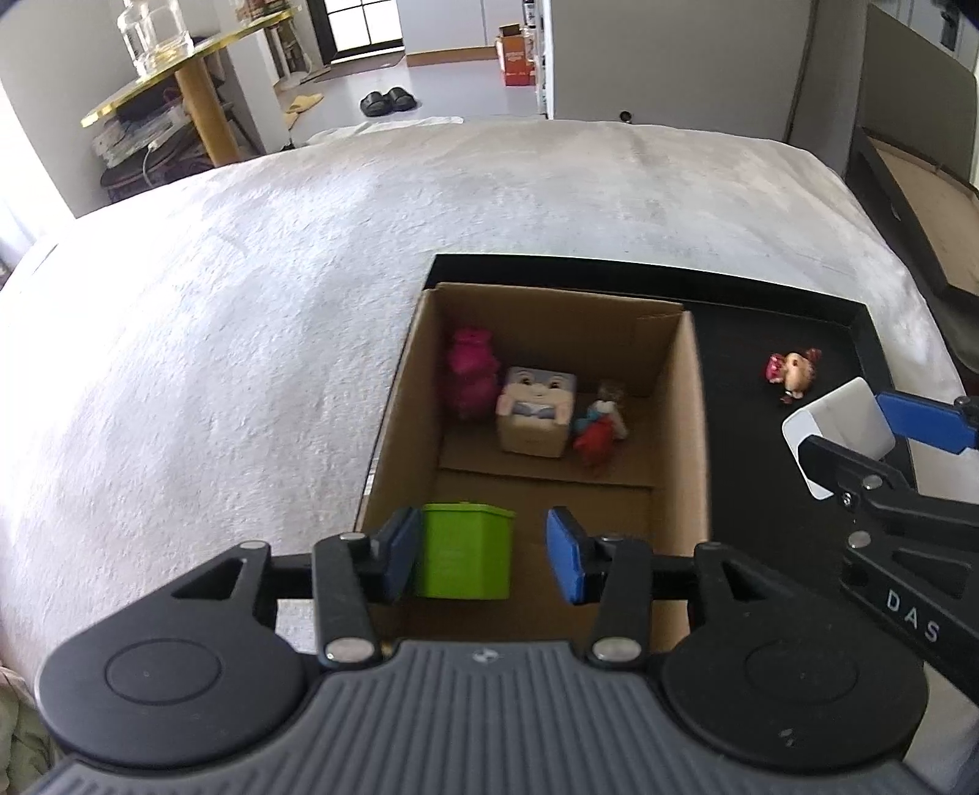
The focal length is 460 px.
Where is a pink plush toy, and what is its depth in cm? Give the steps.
Location: (469, 373)
Endpoints: (469, 419), (476, 328)
Size in pixels = √((476 - 469)² + (419 - 328)²) = 91 px
Actual size ≈ 5.4 cm
Distance = focal length · actual size / size in pixels = 460 · 5.4 / 91 = 27.3 cm
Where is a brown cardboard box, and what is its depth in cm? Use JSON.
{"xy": [694, 428], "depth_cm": 20.0}
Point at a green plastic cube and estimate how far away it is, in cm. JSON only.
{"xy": [464, 550], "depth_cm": 21.0}
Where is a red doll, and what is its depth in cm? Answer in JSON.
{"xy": [600, 428], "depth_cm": 25.9}
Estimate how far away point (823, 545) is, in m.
0.23
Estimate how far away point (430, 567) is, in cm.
20.9
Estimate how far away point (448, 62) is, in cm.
197.0
